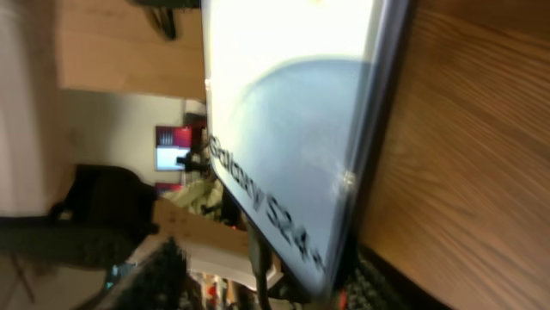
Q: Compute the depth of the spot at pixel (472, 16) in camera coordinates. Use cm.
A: 30.3
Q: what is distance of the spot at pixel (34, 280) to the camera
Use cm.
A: 319.7
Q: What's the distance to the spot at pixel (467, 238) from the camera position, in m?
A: 0.297
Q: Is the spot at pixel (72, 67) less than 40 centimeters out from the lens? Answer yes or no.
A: no
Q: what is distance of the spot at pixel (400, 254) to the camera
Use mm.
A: 386
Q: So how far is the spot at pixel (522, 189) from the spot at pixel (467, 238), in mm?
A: 77
